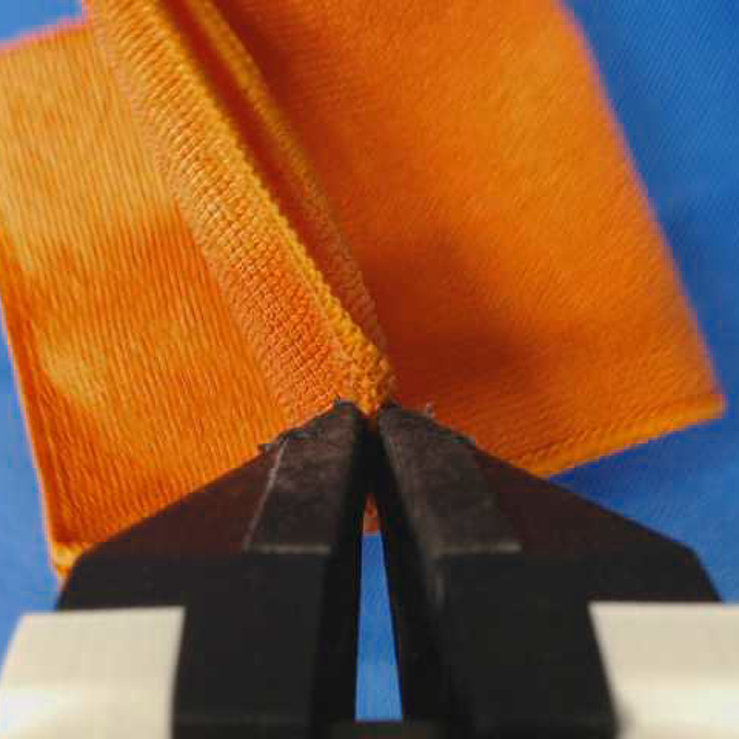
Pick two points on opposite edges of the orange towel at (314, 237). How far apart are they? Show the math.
Physical size ≈ 14.7 cm
Edge pixels: (3, 312), (628, 163)
Apparent size = √((628 - 3)² + (312 - 163)²) = 643 px
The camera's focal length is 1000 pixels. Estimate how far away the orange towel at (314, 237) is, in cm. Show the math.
Depth = focal length × physical size / apparent size = 1000 × 14.7 / 643 = 22.9 cm
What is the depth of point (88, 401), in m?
0.224
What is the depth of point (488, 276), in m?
0.223
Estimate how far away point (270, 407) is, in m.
0.219
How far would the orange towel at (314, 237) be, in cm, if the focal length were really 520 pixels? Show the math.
Depth = focal length × physical size / apparent size = 520 × 14.7 / 643 = 11.9 cm
